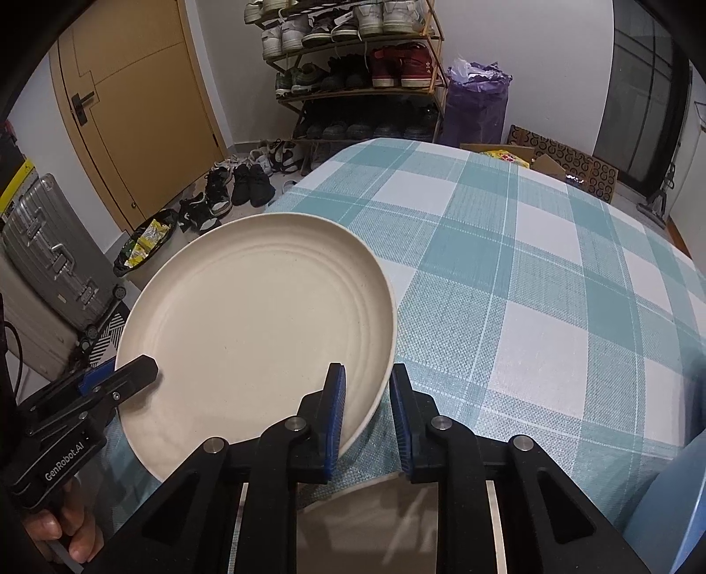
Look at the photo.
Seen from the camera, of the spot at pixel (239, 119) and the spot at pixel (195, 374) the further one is the spot at pixel (239, 119).
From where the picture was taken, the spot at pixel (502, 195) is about 26.3 centimetres away.
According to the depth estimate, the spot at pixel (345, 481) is 12.5 centimetres from the camera.
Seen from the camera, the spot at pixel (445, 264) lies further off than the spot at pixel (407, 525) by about 10.9 centimetres.
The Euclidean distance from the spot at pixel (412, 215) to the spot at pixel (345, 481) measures 22.6 centimetres.
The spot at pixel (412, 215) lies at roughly 24.7 centimetres from the camera.
